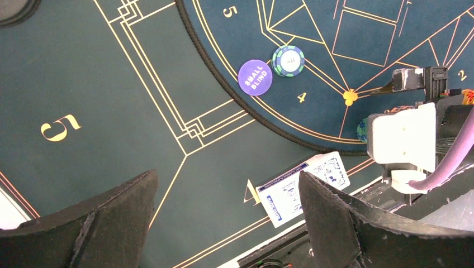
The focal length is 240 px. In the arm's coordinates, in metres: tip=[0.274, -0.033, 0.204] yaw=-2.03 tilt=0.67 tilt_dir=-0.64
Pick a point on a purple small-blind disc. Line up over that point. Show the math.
Purple small-blind disc: pixel (255, 75)
Going straight down, the gripper lands at: (213, 128)
Offset right in the picture ≈ 0.057 m
Offset up in the picture ≈ 0.073 m
Picture right, in the arm's axes = (cos(yaw), sin(yaw)) = (cos(-2.03), sin(-2.03)) = (-0.443, -0.896)
Picture up, in the arm's axes = (-sin(yaw), cos(yaw)) = (0.896, -0.443)
Move = offset right * picture right + offset up * picture up = 0.057 * (-0.443, -0.896) + 0.073 * (0.896, -0.443) = (0.040, -0.083) m
Target = tip + move = (0.274, -0.033) + (0.040, -0.083) = (0.314, -0.116) m
Distance to move = sqrt(0.040^2 + (-0.083)^2) = 0.092 m
Lined up before the move (within 0.02 m)? 0.092 >= 0.02, so no
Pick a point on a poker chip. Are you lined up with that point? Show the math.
Poker chip: pixel (288, 56)
Going straight down, the gripper lands at: (213, 128)
Offset right in the picture ≈ 0.099 m
Offset up in the picture ≈ 0.098 m
Picture right, in the arm's axes = (cos(yaw), sin(yaw)) = (cos(-2.03), sin(-2.03)) = (-0.443, -0.896)
Picture up, in the arm's axes = (-sin(yaw), cos(yaw)) = (0.896, -0.443)
Move = offset right * picture right + offset up * picture up = 0.099 * (-0.443, -0.896) + 0.098 * (0.896, -0.443) = (0.044, -0.132) m
Target = tip + move = (0.274, -0.033) + (0.044, -0.132) = (0.318, -0.165) m
Distance to move = sqrt(0.044^2 + (-0.132)^2) = 0.139 m
Lined up (within 0.02 m)? 0.139 >= 0.02, so no
